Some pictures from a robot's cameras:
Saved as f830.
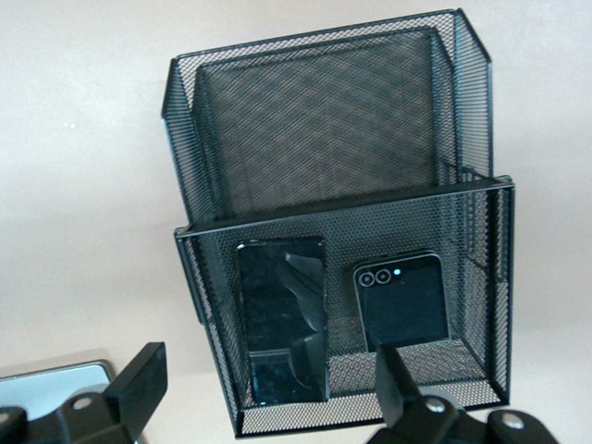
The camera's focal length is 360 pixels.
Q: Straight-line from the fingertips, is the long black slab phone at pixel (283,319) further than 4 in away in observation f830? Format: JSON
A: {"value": true}
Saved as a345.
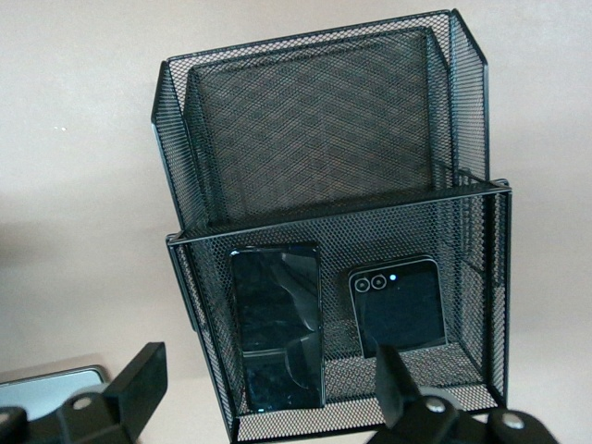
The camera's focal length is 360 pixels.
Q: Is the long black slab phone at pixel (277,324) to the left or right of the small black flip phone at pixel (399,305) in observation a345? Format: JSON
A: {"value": "left"}
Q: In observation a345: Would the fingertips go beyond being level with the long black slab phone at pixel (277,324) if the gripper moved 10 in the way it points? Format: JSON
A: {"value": true}
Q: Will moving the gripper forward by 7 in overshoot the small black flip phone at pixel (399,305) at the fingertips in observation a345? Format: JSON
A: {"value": true}
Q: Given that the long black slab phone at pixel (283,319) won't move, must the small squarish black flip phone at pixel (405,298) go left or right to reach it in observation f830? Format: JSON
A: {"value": "left"}
